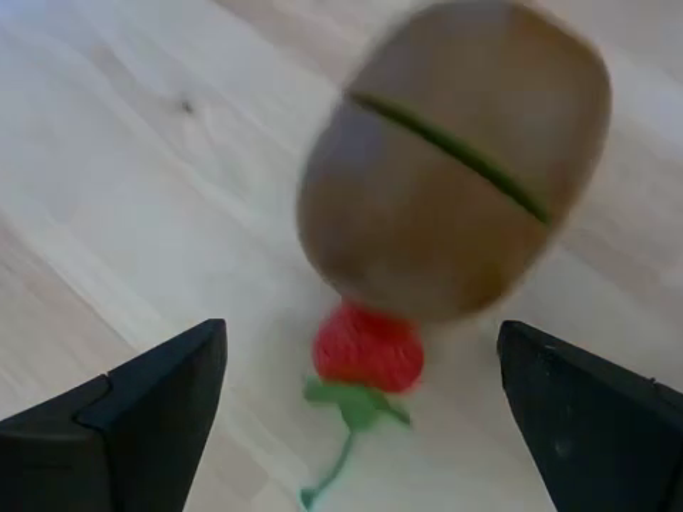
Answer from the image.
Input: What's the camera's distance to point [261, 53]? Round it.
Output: Roughly 5 in.
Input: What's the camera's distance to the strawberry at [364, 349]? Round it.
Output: Roughly 4 in.
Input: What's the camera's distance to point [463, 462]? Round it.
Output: Roughly 4 in.
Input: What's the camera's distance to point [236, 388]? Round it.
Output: Roughly 5 in.
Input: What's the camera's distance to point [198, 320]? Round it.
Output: Roughly 5 in.
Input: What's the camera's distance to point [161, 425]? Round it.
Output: Roughly 3 in.
